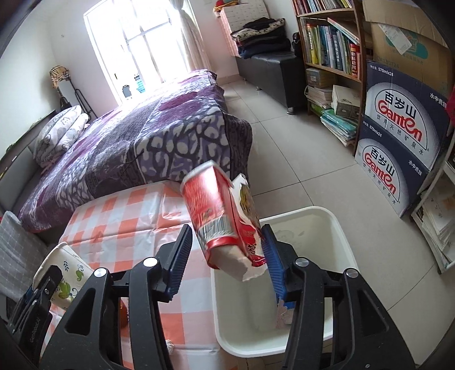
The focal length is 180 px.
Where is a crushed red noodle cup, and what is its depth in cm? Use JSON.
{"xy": [225, 220], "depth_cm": 10.1}
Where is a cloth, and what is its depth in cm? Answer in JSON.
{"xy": [121, 229], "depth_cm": 35.5}
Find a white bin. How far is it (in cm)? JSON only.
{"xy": [234, 326], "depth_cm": 23.0}
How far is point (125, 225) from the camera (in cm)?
36.2
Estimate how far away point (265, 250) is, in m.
0.101
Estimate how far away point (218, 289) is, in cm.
23.2
